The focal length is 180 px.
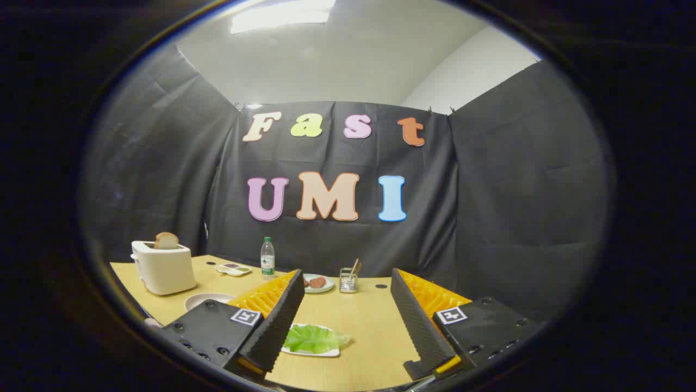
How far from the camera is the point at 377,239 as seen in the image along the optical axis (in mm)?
1031

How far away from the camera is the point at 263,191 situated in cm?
108.3

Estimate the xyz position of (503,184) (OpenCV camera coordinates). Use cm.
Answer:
(82.3, -11.6, 70.7)

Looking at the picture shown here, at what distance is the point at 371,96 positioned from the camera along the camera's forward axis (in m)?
2.266

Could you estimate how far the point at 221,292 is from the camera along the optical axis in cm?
44.7

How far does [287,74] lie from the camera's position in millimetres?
1704

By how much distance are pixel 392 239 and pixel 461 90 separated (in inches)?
62.68

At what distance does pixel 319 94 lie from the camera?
217.0 centimetres

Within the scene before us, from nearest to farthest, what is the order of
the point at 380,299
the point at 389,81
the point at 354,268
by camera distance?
the point at 380,299
the point at 354,268
the point at 389,81

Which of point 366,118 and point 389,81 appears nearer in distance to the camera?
point 366,118

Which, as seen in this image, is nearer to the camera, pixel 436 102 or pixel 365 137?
pixel 365 137

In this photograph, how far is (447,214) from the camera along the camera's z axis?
3.335ft

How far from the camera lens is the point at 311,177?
1.097m

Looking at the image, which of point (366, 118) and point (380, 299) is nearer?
point (380, 299)

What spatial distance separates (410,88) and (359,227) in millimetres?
2477

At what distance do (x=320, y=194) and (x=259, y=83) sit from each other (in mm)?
2322

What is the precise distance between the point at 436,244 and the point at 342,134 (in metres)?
1.041

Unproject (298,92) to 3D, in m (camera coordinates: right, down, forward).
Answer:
(-0.810, -1.878, 2.065)

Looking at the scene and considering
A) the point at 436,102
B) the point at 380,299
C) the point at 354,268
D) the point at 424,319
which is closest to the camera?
the point at 424,319

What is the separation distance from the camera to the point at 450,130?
46.01 inches

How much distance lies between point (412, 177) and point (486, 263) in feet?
2.551

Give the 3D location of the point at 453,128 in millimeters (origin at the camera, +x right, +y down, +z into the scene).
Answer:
(814, -689, 1163)

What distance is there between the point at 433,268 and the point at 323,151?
1.118 m
